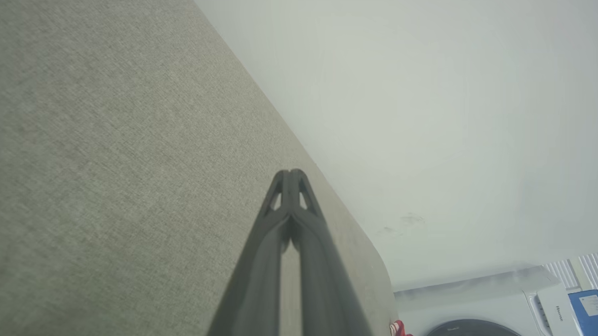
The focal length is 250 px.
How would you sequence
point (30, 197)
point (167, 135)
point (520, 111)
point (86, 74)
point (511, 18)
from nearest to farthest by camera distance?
point (30, 197) < point (86, 74) < point (167, 135) < point (511, 18) < point (520, 111)

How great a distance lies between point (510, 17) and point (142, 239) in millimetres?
730

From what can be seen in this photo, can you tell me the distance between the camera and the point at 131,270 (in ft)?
0.496

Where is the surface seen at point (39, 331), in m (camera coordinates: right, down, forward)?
(-0.123, 0.078, 0.110)

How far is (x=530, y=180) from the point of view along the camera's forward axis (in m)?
0.743

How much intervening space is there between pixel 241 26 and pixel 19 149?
1.632ft

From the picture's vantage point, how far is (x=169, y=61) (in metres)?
0.242

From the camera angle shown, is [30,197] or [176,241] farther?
[176,241]

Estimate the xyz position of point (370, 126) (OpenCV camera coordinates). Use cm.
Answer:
(18.9, -11.3, 65.9)

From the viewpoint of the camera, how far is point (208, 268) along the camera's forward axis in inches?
7.75

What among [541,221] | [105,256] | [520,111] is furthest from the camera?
[541,221]

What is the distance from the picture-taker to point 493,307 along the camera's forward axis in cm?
98.5

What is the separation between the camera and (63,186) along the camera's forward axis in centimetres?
13.5

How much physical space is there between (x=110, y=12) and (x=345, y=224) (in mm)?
466

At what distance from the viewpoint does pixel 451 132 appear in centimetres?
66.0

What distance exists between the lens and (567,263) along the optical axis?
0.955m

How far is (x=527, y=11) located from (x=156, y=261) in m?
0.756

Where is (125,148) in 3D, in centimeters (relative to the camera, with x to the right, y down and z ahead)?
(-12.3, -1.4, 17.3)

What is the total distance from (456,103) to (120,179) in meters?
0.700

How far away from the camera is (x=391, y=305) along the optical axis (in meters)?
0.568

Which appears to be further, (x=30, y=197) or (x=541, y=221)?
(x=541, y=221)

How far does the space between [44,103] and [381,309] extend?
1.891 ft
